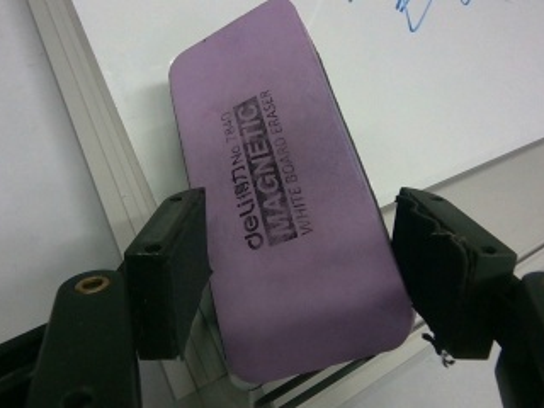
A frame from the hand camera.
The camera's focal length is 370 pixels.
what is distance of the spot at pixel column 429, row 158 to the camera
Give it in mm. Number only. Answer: 181
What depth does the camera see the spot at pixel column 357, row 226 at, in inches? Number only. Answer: 3.5
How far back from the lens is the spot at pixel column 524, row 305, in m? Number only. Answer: 0.064
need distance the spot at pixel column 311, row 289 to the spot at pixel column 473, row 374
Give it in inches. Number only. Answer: 3.9
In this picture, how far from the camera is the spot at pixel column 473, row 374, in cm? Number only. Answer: 14.3
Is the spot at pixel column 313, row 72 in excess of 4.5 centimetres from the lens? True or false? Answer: True
